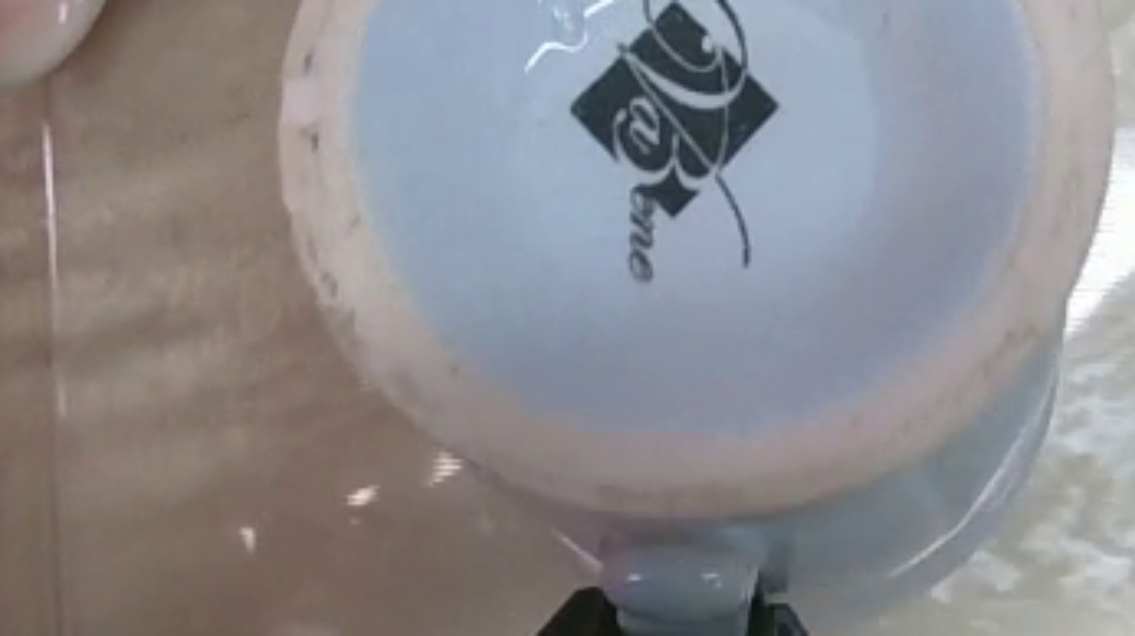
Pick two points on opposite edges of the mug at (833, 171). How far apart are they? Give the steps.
Actual size ≈ 6.0 cm
Endpoints: (420, 425), (1094, 12)
Size in pixels = √((1094 - 420)² + (425 - 12)²) = 790 px
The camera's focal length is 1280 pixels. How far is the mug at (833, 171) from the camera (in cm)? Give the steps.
Depth = focal length · actual size / size in pixels = 1280 · 6.0 / 790 = 9.7 cm
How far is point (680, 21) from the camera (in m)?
0.099
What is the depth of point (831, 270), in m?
0.098
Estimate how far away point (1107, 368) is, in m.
0.213
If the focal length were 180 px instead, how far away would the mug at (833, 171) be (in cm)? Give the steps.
Depth = focal length · actual size / size in pixels = 180 · 6.0 / 790 = 1.4 cm
